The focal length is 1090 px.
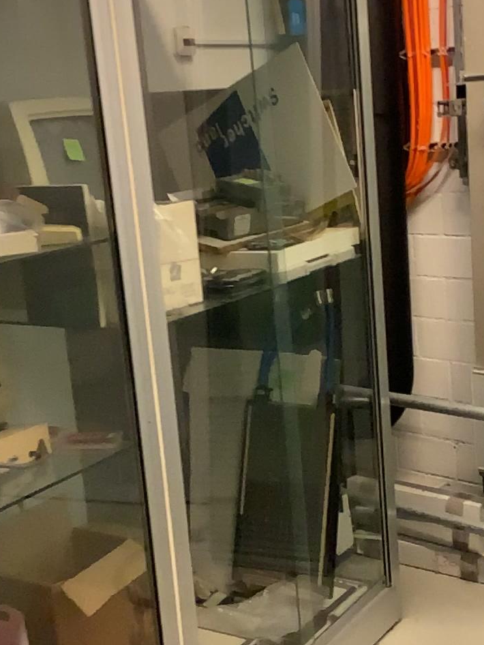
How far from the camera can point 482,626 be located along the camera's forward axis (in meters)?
3.08

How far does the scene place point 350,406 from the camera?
3.27 metres

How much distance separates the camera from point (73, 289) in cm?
242

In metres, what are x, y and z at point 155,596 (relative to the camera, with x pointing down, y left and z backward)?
(0.57, 0.18, -2.30)

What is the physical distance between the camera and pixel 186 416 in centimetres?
335

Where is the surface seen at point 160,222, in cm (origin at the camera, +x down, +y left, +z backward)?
(-23, 19, -254)

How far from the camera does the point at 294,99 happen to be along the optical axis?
2.77 metres

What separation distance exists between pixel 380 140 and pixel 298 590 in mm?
1475

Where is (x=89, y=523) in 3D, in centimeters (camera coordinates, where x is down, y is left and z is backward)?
(51, 38, -279)

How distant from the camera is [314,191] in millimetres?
2868

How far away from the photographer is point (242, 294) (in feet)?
10.4

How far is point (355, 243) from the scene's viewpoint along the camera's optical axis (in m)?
3.01

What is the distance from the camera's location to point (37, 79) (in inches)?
118
